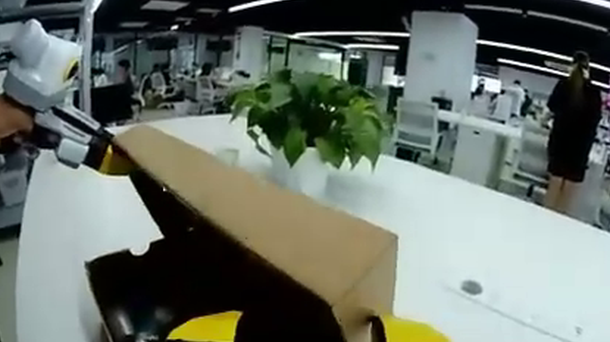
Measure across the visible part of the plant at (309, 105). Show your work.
Real span: about 16.4 cm
Edge pixels: (307, 149), (311, 72)
Span in pixels = sqrt((311 - 307)^2 + (149 - 72)^2) = 77 px
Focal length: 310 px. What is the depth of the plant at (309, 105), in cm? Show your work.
Depth = focal length * real span / span in pixels = 310 * 16.4 / 77 = 66.0 cm
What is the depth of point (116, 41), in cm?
501.9
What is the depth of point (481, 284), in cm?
44.0
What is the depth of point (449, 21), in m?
4.73
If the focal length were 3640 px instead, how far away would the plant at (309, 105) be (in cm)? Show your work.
Depth = focal length * real span / span in pixels = 3640 * 16.4 / 77 = 775.3 cm
